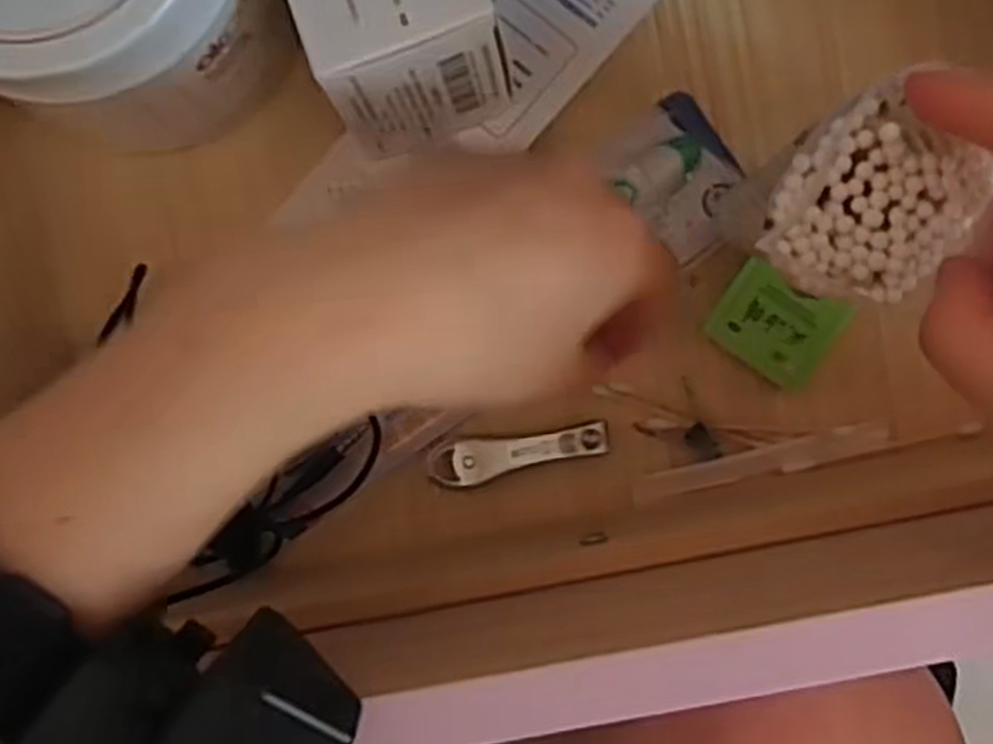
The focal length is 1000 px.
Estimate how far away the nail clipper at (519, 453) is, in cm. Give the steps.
Edge pixels: (430, 471), (609, 436)
Physical size ~ 6.3 cm
Size in pixels = sqrt((609 - 430)**2 + (471 - 436)**2) = 182 px
Distance = focal length * physical size / size in pixels = 1000 * 6.3 / 182 = 34.6 cm
